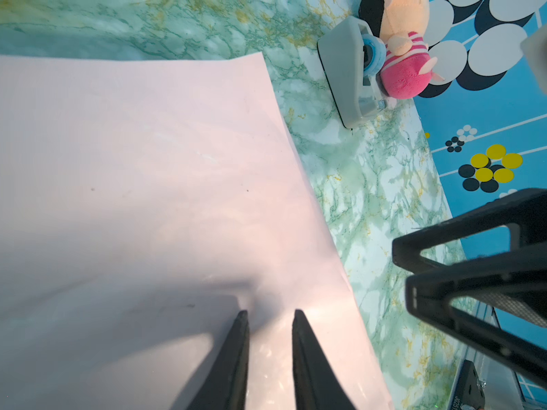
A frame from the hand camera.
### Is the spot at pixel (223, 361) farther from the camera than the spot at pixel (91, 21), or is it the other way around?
The spot at pixel (91, 21).

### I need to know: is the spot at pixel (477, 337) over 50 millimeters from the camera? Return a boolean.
True

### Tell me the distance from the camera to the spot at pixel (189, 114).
~100 millimeters.

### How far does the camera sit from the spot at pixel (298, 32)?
~270 millimeters.

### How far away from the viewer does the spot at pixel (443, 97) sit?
~481 millimeters.

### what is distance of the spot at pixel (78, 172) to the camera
~78 millimeters.

